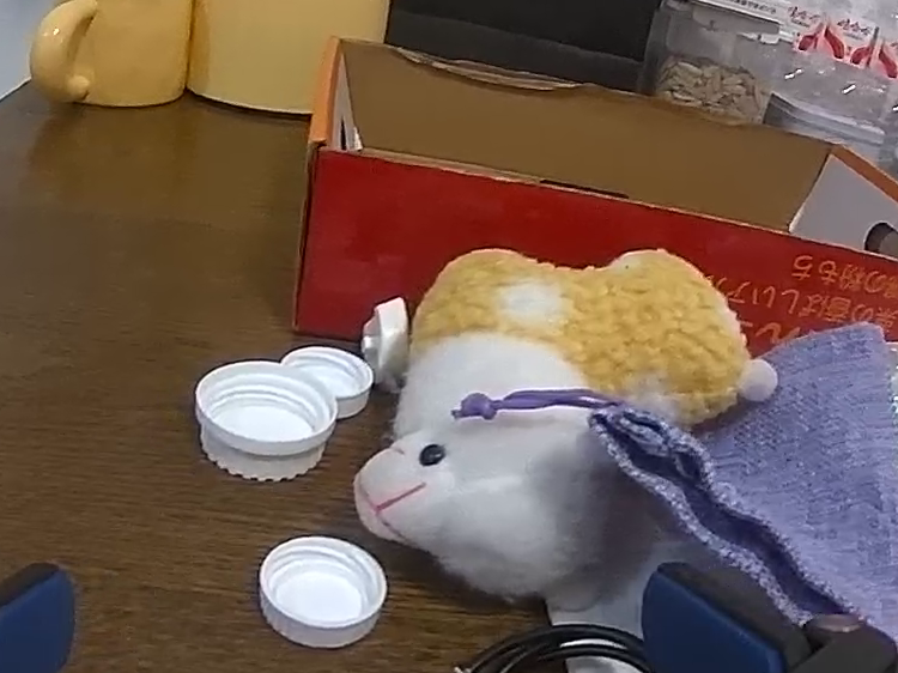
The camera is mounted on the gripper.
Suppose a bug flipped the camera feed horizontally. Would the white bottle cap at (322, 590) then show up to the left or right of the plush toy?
right
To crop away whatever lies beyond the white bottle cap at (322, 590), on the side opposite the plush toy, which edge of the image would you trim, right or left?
left
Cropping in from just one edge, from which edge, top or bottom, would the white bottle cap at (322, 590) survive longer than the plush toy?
top
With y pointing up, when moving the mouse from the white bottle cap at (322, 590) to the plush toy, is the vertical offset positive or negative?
positive
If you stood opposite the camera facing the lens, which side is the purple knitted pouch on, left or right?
left
